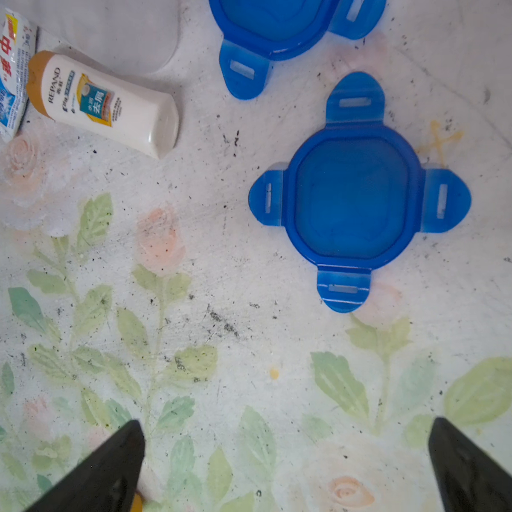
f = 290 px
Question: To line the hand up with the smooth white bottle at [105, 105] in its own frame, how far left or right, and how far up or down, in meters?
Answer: 0.120 meters left, 0.093 meters up.

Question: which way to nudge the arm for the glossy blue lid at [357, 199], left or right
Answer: Right.

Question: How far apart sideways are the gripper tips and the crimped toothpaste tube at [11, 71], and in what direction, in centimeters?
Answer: 21.7 centimeters left.

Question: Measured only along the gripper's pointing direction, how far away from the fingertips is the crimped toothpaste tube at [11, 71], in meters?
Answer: Approx. 0.202 meters.

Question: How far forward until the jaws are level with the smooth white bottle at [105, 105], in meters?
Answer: Approx. 0.151 meters.

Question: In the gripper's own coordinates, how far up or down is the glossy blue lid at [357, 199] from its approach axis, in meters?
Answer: 0.044 meters up.

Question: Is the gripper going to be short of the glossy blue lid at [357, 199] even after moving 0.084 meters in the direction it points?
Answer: Yes.

